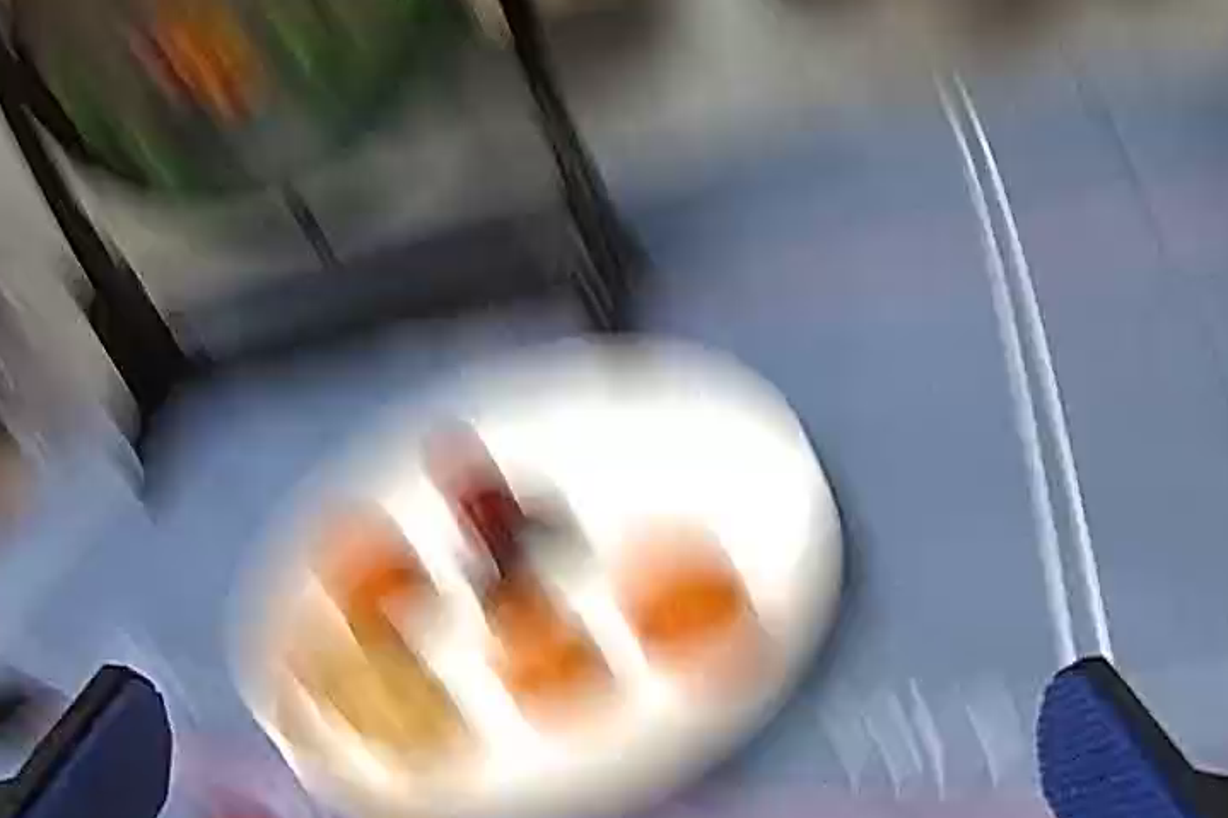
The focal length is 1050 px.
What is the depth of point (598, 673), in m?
0.388
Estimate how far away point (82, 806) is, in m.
0.087
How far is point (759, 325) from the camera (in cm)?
56.4
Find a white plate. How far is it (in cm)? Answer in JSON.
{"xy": [636, 439], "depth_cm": 49.7}
